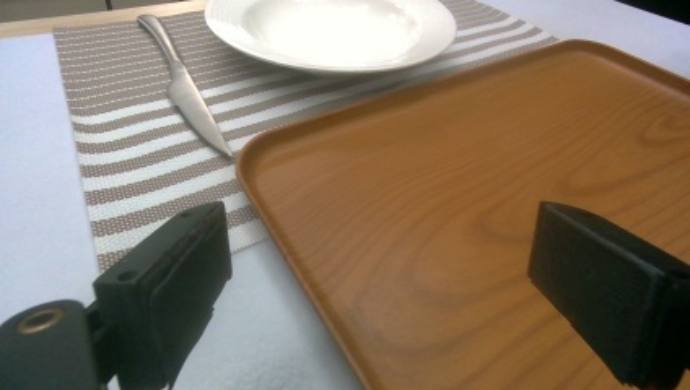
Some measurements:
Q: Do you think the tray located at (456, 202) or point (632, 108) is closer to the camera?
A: tray located at (456, 202)
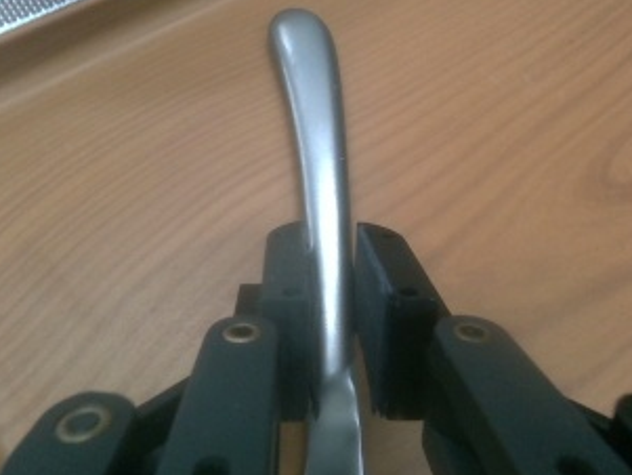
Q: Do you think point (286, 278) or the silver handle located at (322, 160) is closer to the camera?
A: point (286, 278)
